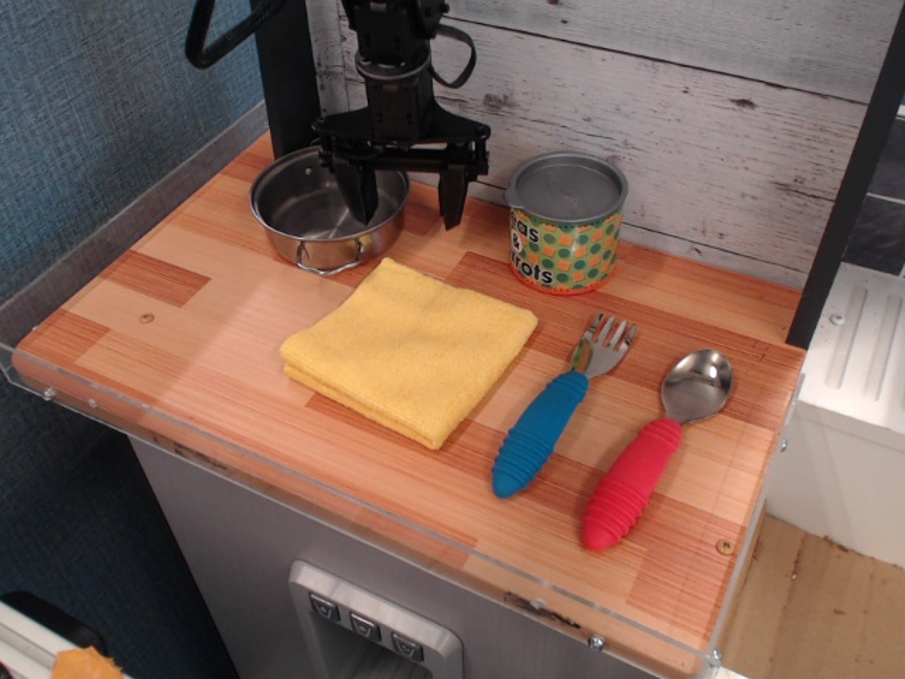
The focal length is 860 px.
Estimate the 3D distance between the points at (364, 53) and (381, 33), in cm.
1.6
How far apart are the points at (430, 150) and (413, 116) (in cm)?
3.6
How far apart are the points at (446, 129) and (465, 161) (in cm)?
2.1
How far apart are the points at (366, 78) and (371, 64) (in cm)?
0.8
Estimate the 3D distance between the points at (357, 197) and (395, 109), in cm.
6.8
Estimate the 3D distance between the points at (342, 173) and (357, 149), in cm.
1.7
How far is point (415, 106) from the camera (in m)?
0.46
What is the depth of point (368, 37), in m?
0.44
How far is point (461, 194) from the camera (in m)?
0.50
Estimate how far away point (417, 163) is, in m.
0.50
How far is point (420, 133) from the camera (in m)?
0.48
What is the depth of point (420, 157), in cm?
49.9
